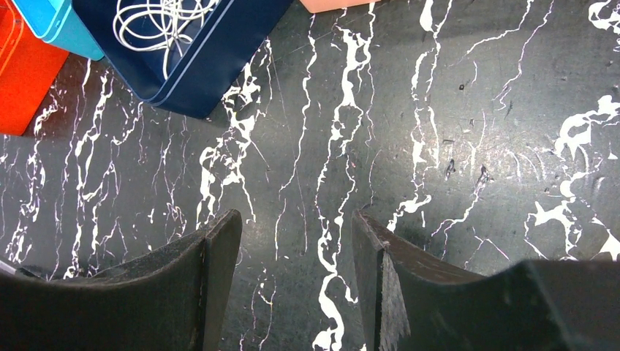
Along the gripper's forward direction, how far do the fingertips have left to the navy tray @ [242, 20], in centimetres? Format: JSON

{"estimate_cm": 18.4}

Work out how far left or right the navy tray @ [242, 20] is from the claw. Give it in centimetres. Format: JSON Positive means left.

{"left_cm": 4.6}

